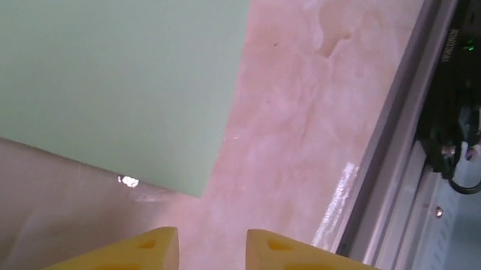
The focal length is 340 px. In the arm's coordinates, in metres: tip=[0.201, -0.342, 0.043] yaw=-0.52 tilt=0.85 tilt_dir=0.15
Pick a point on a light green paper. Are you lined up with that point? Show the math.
Light green paper: pixel (93, 29)
Where the gripper would land if lowered straight down: (158, 223)
Offset right in the picture ≈ -0.024 m
Offset up in the picture ≈ 0.062 m
Picture right, in the arm's axes = (cos(yaw), sin(yaw)) = (cos(-0.52), sin(-0.52)) = (0.868, -0.497)
Picture up, in the arm's axes = (-sin(yaw), cos(yaw)) = (0.497, 0.868)
Move = offset right × picture right + offset up × picture up = -0.024 × (0.868, -0.497) + 0.062 × (0.497, 0.868) = (0.010, 0.066) m
Goal = tip + move = (0.201, -0.342) + (0.010, 0.066) = (0.211, -0.276) m
Distance to move = √(0.010² + 0.066²) = 0.067 m
Lined up (within 0.02 m)? 0.067 ≥ 0.02, so no
